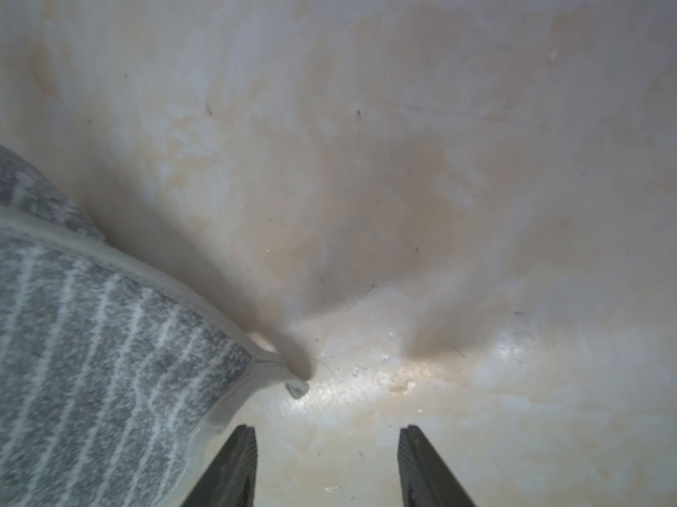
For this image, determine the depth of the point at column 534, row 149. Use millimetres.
87
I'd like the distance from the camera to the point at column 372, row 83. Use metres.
0.093
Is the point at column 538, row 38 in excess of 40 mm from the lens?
yes
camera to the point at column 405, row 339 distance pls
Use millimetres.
113
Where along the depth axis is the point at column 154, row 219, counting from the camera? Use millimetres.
127
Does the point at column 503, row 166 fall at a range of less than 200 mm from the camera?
yes
